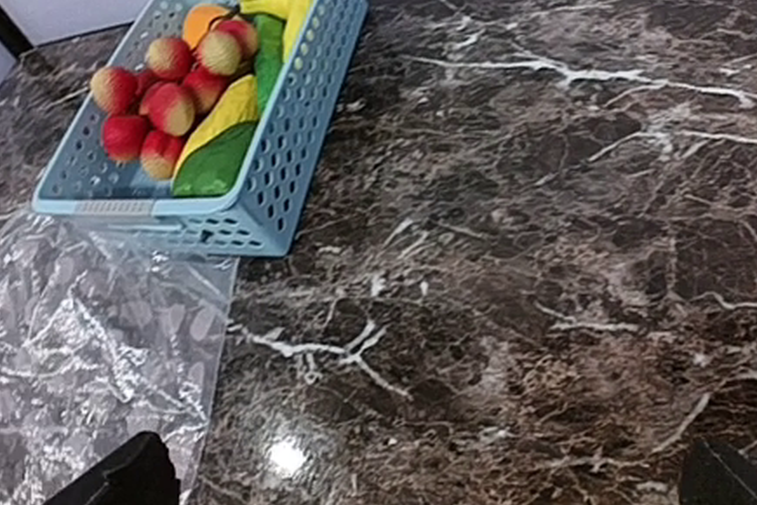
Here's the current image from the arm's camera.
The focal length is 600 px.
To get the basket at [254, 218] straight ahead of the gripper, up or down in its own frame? Down
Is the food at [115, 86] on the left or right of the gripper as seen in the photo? Left
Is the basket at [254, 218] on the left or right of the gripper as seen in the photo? Left
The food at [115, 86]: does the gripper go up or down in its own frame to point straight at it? Down
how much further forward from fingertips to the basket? 24.8 centimetres
